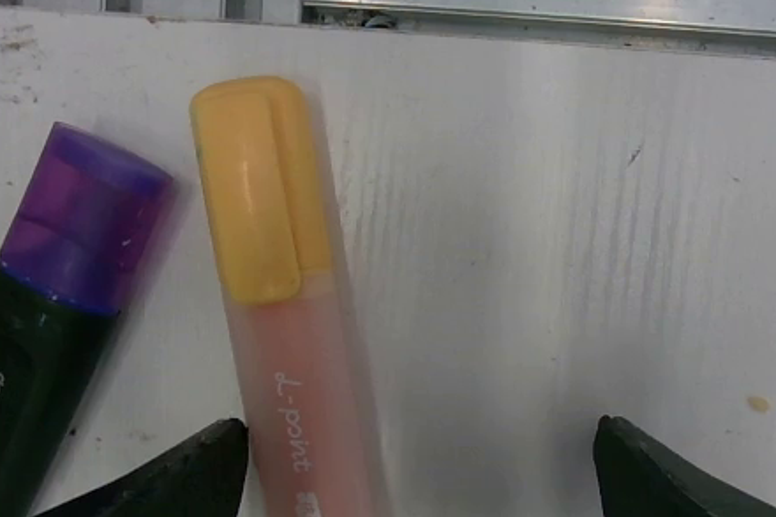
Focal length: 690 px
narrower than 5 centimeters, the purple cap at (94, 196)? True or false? true
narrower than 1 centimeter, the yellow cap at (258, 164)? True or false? false
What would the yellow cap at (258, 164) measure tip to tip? approximately 4.5 centimeters
